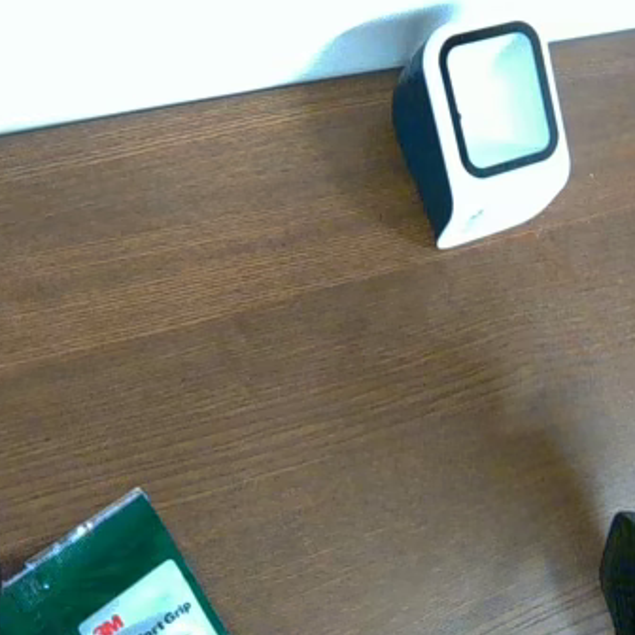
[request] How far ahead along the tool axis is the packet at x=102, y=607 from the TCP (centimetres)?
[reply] around 16.5 cm
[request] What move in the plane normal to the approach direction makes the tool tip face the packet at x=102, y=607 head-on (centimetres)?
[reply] left 11.1 cm; down 21.3 cm
